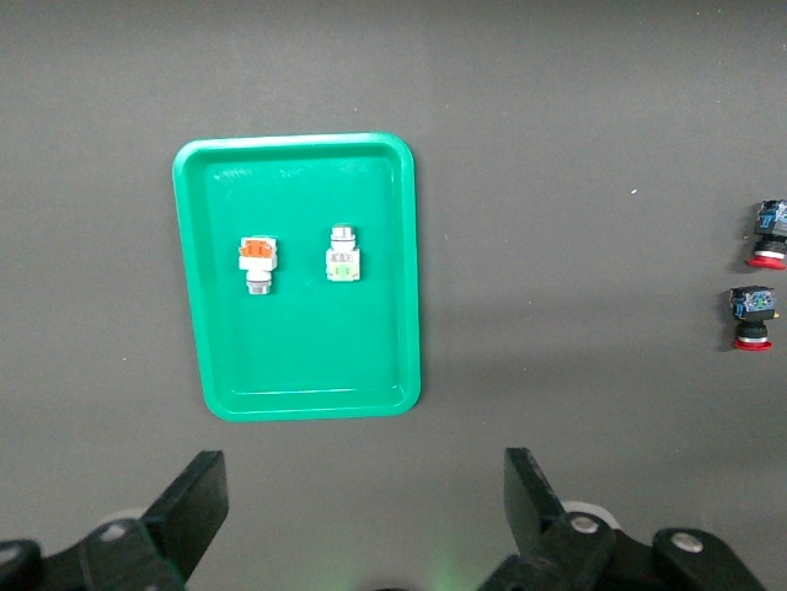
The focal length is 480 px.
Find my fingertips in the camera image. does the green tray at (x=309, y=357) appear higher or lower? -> Higher.
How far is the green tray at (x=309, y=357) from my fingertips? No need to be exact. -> 446 mm.
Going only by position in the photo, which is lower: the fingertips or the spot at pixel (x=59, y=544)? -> The spot at pixel (x=59, y=544).
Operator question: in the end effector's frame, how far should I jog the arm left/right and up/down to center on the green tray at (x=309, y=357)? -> Left: 101 mm, then down: 47 mm.
